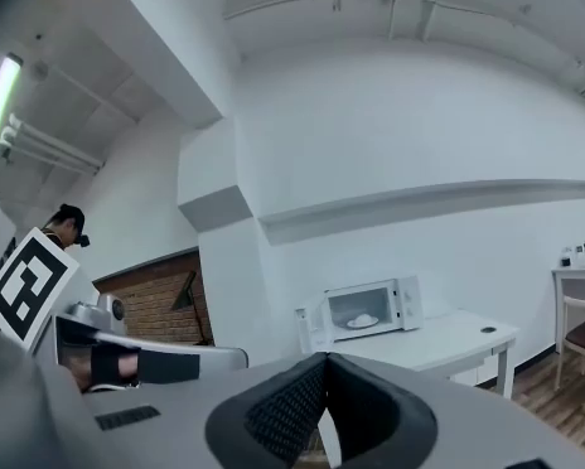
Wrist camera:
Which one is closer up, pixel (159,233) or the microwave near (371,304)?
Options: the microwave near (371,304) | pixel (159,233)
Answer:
the microwave near (371,304)
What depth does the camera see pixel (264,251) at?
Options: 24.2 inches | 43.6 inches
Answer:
43.6 inches
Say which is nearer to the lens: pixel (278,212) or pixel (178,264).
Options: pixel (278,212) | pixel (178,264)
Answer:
pixel (278,212)
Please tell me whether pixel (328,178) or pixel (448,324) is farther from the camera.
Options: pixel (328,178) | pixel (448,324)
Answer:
pixel (328,178)
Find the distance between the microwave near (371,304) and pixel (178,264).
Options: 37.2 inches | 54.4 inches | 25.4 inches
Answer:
54.4 inches
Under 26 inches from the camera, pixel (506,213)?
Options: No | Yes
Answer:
No
